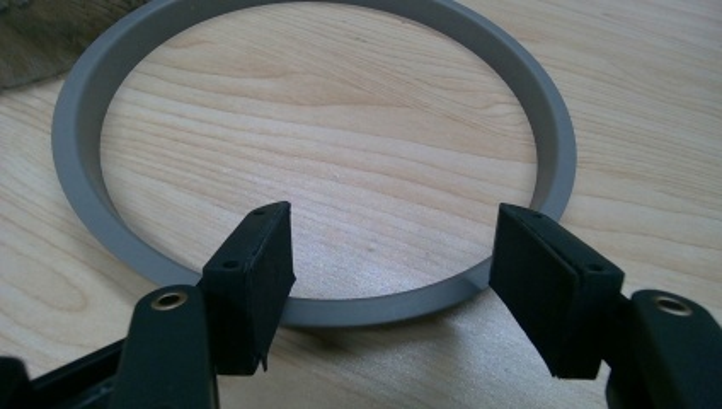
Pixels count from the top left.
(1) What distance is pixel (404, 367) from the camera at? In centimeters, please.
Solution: 10.9
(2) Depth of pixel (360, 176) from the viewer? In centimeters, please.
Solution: 14.9
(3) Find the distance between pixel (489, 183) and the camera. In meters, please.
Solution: 0.154
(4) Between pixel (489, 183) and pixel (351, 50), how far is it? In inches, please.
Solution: 4.1
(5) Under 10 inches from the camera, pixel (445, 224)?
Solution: Yes
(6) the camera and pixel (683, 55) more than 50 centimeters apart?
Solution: No
